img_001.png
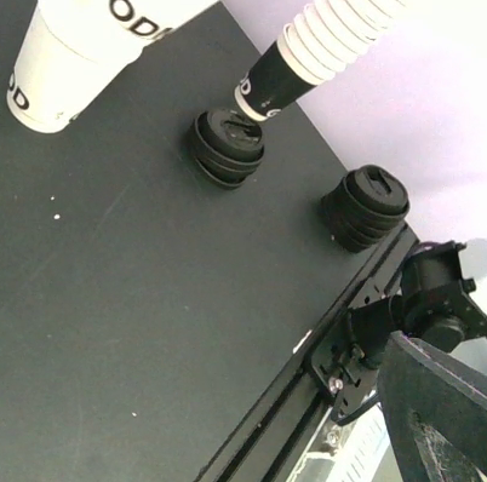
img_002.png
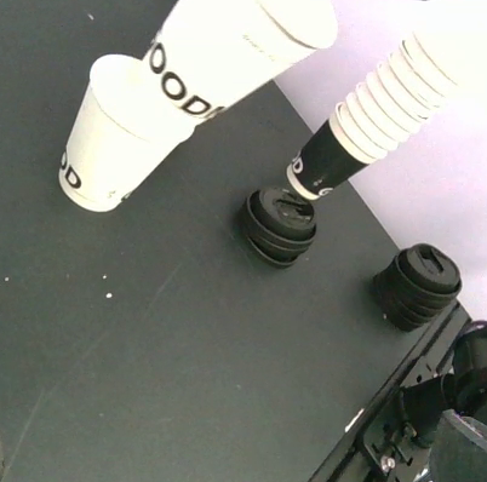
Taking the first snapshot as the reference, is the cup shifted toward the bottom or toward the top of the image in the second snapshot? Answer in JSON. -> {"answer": "toward the bottom"}
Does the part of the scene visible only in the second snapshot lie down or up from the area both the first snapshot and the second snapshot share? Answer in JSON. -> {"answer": "up"}
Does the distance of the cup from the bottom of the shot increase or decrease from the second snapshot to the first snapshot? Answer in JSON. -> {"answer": "increase"}
